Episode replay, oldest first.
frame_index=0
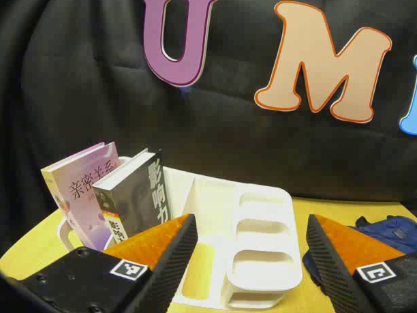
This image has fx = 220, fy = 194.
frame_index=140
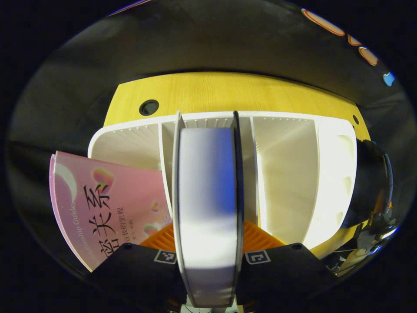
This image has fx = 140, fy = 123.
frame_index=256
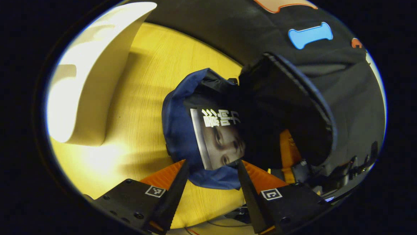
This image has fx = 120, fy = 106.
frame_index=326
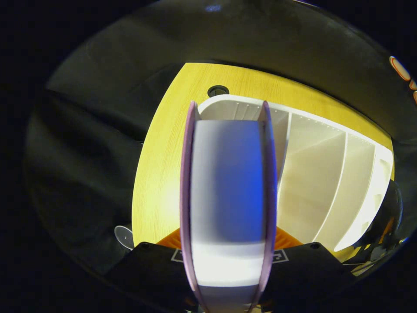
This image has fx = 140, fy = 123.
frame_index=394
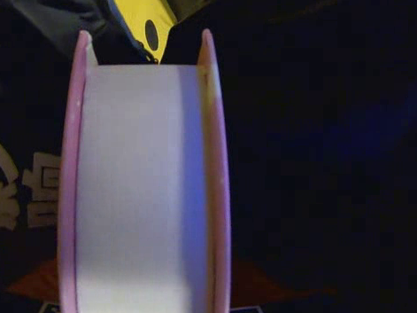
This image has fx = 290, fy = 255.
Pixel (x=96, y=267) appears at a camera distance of 6.5 cm.
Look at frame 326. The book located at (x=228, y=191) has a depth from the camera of 7.8 cm.
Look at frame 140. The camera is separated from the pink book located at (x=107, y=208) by 9.3 cm.
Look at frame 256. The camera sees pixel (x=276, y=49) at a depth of 26.9 cm.
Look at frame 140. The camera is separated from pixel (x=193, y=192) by 7.0 cm.
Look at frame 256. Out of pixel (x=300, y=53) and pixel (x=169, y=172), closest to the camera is pixel (x=169, y=172).
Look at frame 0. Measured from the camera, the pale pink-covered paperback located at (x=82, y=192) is 31.0 cm away.
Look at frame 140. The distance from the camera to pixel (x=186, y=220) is 6.6 cm.
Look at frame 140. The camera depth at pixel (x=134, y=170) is 13.7 cm.
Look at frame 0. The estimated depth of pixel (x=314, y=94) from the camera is 46.6 cm.
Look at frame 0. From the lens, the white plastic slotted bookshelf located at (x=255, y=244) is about 30.1 cm away.
